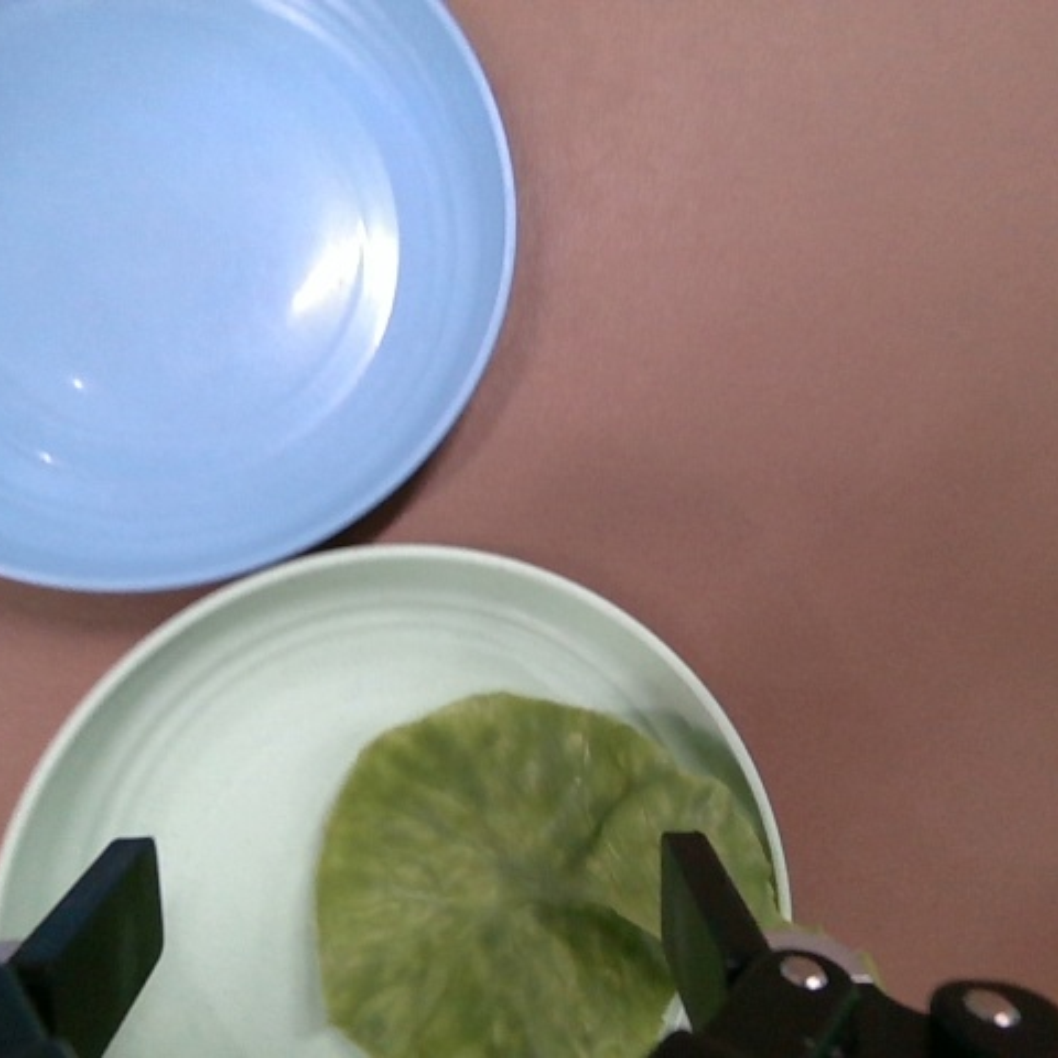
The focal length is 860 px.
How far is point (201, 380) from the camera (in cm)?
23.2
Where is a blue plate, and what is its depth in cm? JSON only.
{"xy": [111, 265], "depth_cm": 23.2}
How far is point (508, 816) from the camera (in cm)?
22.4
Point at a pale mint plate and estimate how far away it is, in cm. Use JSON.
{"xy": [199, 750], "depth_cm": 22.5}
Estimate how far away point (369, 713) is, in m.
0.23
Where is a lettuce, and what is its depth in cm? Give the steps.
Position in the image: (519, 882)
Opposite edges: (316, 875), (770, 875)
Size in pixels = 770 − 316 = 454 px
Actual size ≈ 11.9 cm
Distance from the camera = focal length × actual size / size in pixels = 860 × 11.9 / 454 = 22.5 cm
